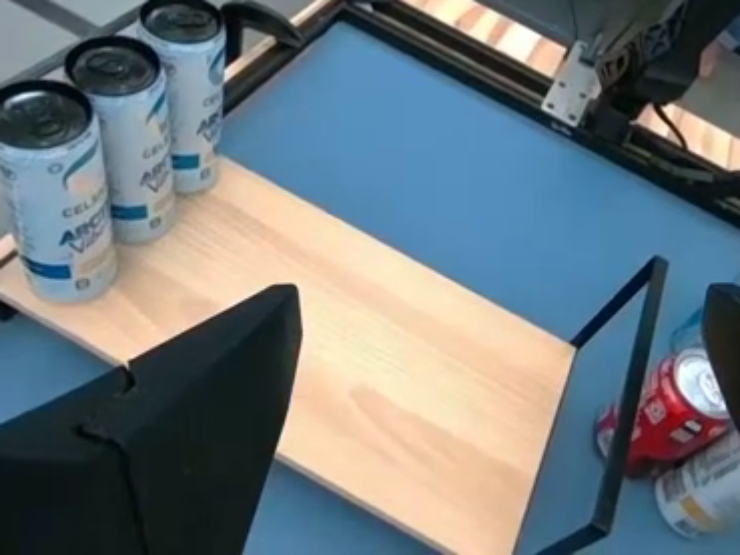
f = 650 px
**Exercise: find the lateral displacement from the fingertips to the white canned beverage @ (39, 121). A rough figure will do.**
23cm left

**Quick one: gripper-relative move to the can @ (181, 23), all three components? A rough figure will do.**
19cm left, 2cm up, 36cm forward

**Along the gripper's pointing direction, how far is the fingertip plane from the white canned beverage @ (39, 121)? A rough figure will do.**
25cm

